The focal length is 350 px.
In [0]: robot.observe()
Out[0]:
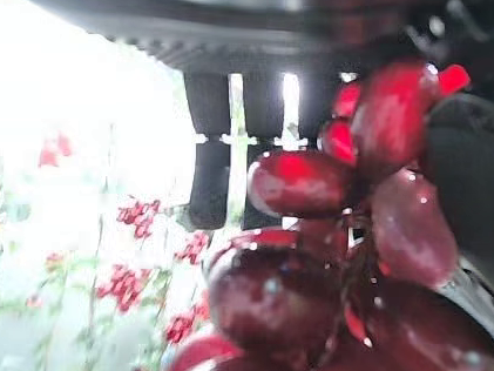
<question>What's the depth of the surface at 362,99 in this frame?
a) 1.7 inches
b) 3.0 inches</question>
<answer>b</answer>
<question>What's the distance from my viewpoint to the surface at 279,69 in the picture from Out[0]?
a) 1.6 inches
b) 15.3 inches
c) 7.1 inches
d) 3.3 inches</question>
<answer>d</answer>
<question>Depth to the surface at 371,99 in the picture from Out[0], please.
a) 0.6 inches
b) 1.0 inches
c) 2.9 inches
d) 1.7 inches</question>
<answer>c</answer>
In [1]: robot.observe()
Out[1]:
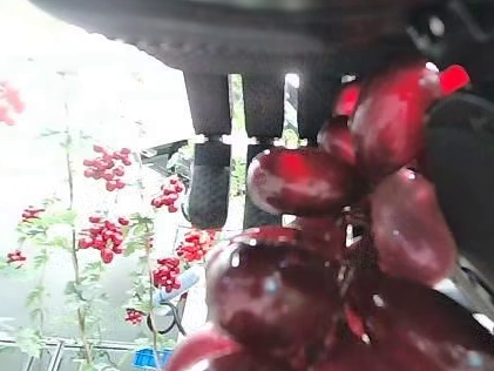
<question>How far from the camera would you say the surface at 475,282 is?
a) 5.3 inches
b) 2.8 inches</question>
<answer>b</answer>
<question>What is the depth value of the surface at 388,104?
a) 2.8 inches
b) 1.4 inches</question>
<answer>a</answer>
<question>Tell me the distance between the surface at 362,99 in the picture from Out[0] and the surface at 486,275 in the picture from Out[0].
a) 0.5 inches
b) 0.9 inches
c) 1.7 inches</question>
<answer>c</answer>
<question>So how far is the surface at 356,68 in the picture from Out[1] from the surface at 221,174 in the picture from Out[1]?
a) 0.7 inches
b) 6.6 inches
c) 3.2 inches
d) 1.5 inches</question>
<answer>c</answer>
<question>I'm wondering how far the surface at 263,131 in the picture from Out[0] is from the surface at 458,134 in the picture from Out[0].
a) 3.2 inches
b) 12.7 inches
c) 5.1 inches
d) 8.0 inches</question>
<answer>a</answer>
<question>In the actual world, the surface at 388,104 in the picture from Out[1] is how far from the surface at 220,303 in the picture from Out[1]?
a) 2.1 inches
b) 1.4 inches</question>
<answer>a</answer>
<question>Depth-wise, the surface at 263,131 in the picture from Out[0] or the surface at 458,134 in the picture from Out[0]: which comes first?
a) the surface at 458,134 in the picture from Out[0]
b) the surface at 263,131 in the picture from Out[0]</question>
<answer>a</answer>
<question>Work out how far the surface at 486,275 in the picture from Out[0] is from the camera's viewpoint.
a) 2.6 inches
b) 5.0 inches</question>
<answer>a</answer>
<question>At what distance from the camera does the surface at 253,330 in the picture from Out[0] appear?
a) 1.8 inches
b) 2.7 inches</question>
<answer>b</answer>
